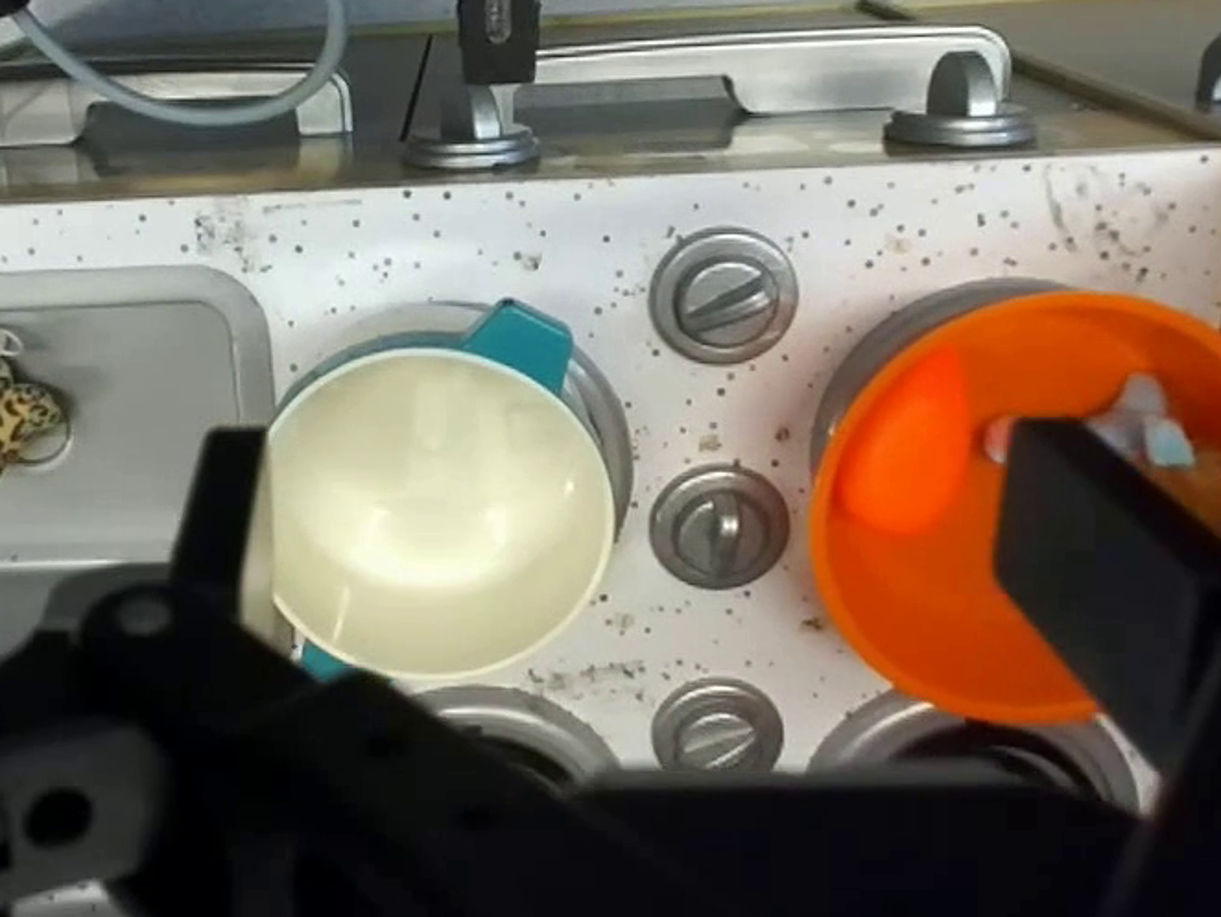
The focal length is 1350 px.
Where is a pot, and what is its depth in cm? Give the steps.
Location: (438, 512)
Endpoints: (385, 350), (487, 670)
Apparent size = √((487 - 385)² + (670 - 350)²) = 336 px
Physical size ≈ 12.3 cm
Depth = focal length × physical size / apparent size = 1350 × 12.3 / 336 = 49.4 cm
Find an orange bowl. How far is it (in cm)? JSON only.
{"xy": [897, 611], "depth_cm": 47.3}
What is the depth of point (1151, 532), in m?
0.125
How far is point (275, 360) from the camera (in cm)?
52.8
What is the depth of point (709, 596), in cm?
53.3
